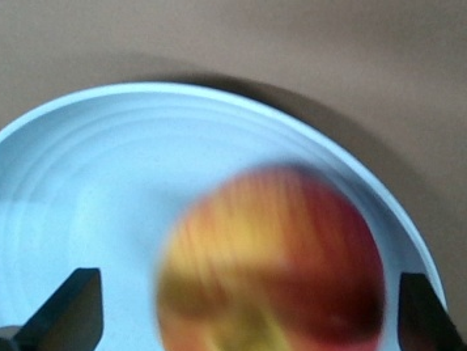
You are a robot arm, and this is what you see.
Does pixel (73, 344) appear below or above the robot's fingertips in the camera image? Below
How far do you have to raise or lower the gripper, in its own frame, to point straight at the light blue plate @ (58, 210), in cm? Up 1.7 centimetres
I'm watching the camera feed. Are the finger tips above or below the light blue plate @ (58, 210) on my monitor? Below
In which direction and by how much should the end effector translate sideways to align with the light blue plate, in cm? Left 8.2 centimetres
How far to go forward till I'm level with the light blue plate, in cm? 4.6 centimetres
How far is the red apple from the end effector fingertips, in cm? 2.2 centimetres
